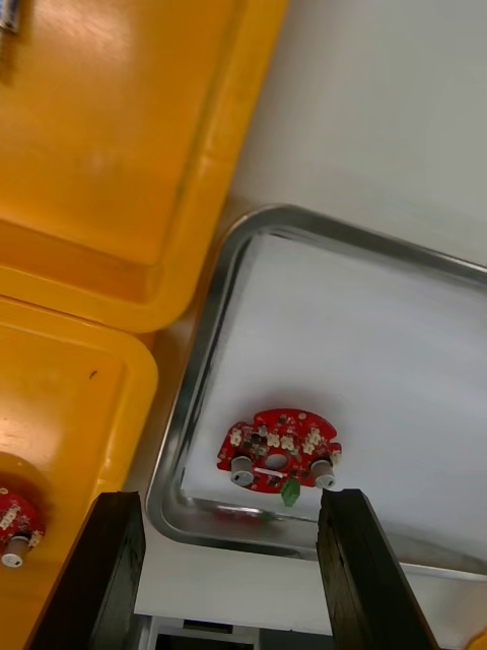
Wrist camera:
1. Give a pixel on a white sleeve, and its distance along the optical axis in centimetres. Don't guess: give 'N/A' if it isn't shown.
N/A
2. Locate any board and estimate the distance from the camera (centimetres). Don't guess: give 'N/A' if it isn't shown.
(276, 462), 30.9 cm
3. How far do you reckon the tray at (193, 405) is from the spot at (468, 184) (centimetres)? Don't guess: give 'N/A' if it isn't shown.
Looks like 23.8 cm.
